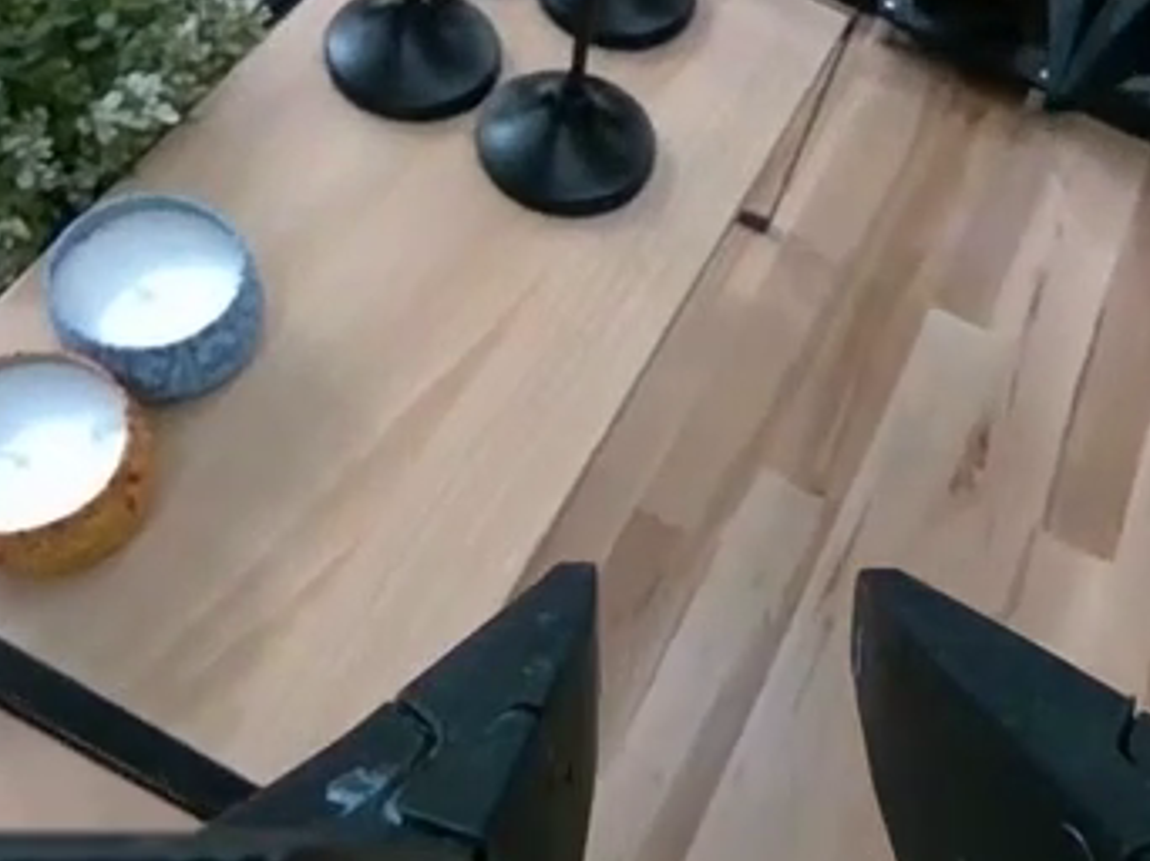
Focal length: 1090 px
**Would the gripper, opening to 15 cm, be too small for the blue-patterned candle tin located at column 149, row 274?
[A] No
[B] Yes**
[A] No

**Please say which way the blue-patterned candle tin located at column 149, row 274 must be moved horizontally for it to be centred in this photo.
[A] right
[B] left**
[A] right

